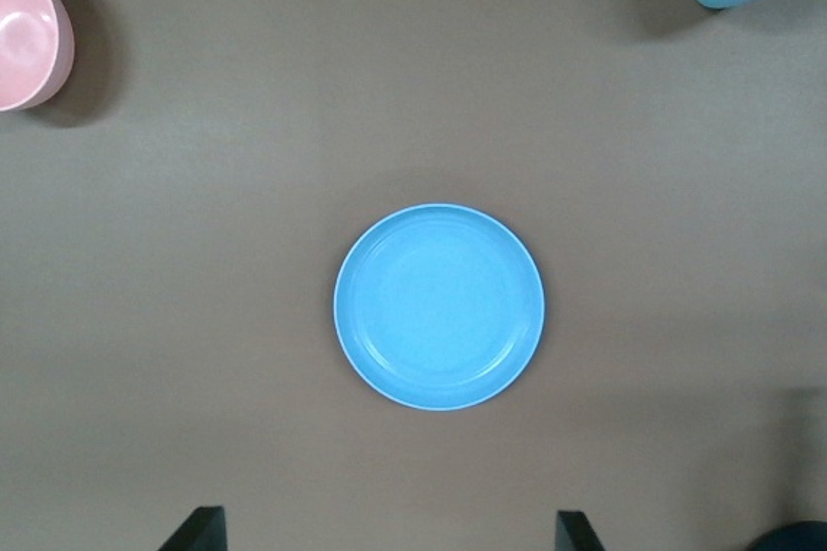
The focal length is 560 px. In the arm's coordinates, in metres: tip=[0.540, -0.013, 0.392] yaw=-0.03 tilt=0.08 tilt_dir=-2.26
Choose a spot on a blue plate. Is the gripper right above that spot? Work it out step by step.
Blue plate: pixel (440, 297)
Where the gripper would land: (436, 312)
Gap right in the image ≈ 0.004 m
Gap up in the image ≈ 0.015 m
Image right, in the arm's axes = (cos(yaw), sin(yaw)) = (cos(-0.03), sin(-0.03)) = (1.000, -0.030)
Image up, in the arm's axes = (-sin(yaw), cos(yaw)) = (0.030, 1.000)
Move = gap right · image right + gap up · image up = 0.004 · (1.000, -0.030) + 0.015 · (0.030, 1.000) = (0.004, 0.015) m
Target = tip + move = (0.540, -0.013) + (0.004, 0.015) = (0.544, 0.002) m
Distance to move = √(0.004² + 0.015²) = 0.016 m
Lined up (within 0.02 m)? 0.016 < 0.02, so yes
